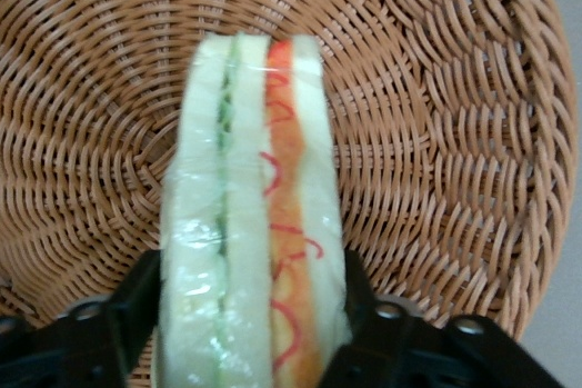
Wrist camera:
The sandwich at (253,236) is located 1.5 inches from the end effector's fingertips.
